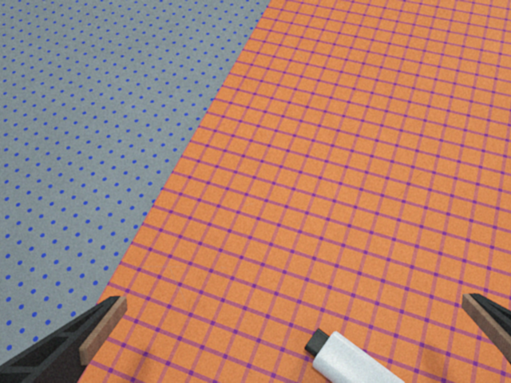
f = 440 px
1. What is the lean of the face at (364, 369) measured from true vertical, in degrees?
90 degrees
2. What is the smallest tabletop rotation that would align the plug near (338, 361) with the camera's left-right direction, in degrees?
40 degrees
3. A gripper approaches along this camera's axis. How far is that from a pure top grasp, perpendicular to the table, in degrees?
31 degrees
